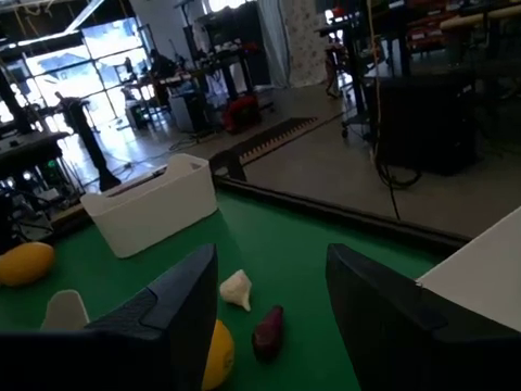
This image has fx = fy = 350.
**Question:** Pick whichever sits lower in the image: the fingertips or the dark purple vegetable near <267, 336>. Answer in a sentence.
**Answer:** The dark purple vegetable near <267, 336> is lower in the image.

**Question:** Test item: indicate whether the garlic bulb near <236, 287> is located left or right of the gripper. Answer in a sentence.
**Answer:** Pretty sure it's left.

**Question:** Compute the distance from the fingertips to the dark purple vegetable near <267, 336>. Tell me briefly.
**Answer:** 20.2cm from the fingertips.

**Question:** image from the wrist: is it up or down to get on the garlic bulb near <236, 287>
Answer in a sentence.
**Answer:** Shift down.

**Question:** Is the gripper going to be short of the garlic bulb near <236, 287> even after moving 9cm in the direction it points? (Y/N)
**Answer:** Y

